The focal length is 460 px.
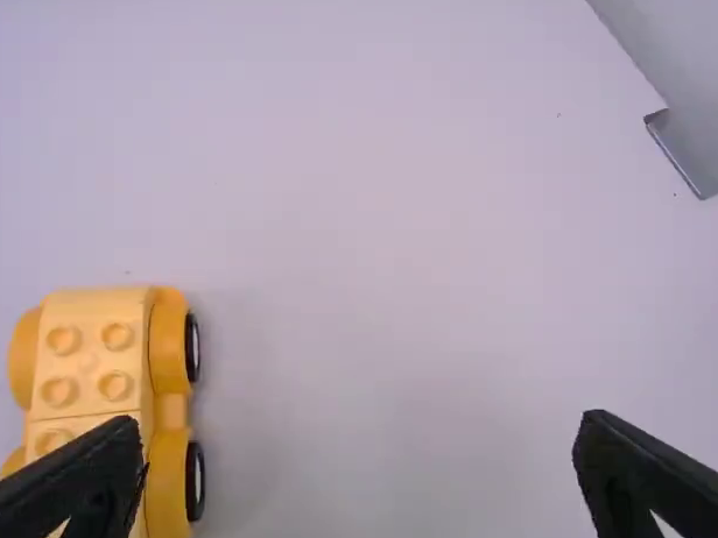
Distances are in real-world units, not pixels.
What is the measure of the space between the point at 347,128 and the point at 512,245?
0.350ft

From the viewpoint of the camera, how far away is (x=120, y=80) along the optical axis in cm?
23.0

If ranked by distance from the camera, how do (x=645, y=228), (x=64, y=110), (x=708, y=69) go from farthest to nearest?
(x=708, y=69), (x=645, y=228), (x=64, y=110)

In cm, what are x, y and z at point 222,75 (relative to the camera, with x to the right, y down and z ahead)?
(-7.3, -10.3, 24.3)

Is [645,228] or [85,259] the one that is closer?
[85,259]

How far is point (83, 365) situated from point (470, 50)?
0.271 meters

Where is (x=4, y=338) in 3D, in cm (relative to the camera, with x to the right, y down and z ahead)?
(-13.9, 2.7, 17.7)

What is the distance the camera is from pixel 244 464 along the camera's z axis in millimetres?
177

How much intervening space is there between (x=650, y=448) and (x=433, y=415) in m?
0.130

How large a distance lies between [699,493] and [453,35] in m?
0.290

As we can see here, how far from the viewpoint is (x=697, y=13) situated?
0.967ft

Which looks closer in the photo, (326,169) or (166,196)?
(166,196)

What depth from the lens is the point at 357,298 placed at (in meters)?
0.211

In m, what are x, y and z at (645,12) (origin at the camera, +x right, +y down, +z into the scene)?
(0.202, -0.182, 0.321)

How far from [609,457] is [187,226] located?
18.4 cm

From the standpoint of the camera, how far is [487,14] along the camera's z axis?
303mm

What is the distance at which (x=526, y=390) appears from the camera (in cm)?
21.0

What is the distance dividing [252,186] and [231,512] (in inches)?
5.57

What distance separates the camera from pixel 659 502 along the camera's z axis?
69mm

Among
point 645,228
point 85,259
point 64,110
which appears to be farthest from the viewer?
point 645,228

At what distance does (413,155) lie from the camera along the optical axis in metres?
0.247

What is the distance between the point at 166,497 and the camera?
0.140m

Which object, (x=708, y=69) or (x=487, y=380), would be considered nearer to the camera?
(x=487, y=380)
